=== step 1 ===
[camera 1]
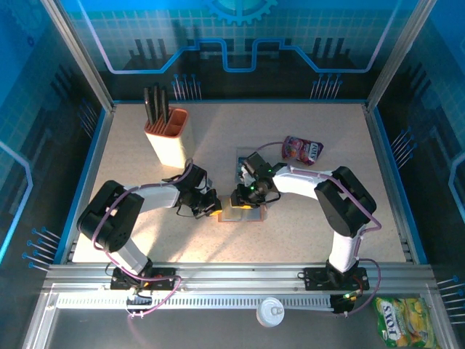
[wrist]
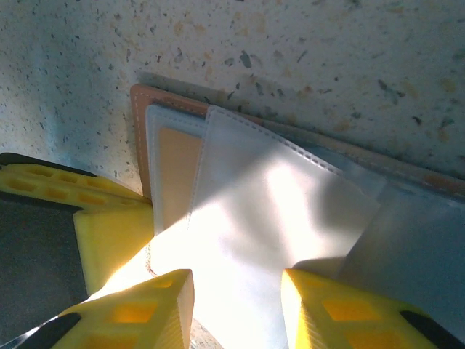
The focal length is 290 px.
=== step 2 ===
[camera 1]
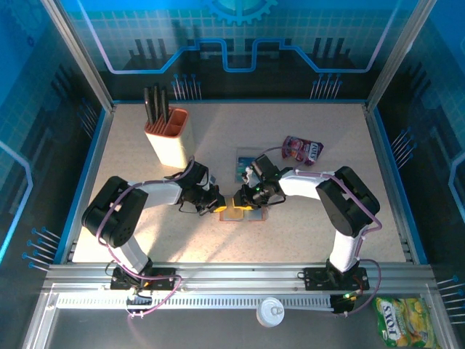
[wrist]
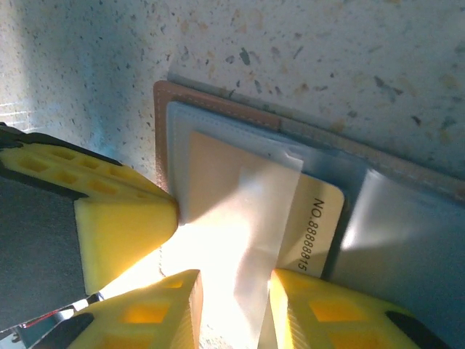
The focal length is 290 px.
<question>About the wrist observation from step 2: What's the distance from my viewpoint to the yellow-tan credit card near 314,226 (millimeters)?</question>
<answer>76 millimeters from the camera.</answer>
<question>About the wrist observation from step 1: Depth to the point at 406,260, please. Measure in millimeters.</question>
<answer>Around 72 millimeters.</answer>
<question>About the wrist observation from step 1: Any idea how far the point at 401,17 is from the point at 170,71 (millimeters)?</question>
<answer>About 72 millimeters, straight-line.</answer>
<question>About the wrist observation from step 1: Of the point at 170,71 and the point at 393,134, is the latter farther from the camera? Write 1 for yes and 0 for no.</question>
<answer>0</answer>
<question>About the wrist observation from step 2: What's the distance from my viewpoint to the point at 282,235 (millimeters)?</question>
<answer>84 millimeters or so.</answer>
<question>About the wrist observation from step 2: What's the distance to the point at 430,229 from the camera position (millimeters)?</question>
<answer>60 millimeters or so.</answer>
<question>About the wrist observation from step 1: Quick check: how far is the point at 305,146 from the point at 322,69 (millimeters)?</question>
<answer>~20 millimeters</answer>
